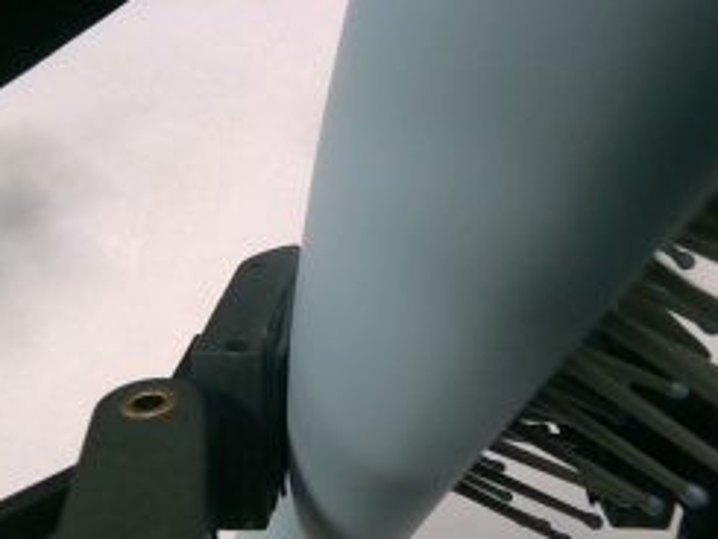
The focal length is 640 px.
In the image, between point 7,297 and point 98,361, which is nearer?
point 98,361

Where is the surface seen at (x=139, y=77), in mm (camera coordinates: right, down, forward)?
(-152, -133, 446)

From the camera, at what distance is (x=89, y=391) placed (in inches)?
11.09

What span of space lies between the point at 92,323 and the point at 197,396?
0.849 ft

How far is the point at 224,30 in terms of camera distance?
1.493ft

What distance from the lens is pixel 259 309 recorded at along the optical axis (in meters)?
0.089

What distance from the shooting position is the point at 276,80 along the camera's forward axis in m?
0.396

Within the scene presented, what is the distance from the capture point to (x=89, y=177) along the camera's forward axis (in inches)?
15.19

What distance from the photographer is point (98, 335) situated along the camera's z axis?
30.1 centimetres

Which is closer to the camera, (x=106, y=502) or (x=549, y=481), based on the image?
(x=106, y=502)

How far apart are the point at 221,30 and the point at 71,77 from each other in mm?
118

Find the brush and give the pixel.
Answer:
(514,224)

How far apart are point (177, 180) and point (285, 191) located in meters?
0.073

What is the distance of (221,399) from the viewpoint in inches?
3.07

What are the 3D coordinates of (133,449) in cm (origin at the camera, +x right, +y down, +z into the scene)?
(-2.3, 1.8, 6.5)

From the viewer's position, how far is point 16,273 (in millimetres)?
348

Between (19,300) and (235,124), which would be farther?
(235,124)

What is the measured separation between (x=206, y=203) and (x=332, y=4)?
186 mm
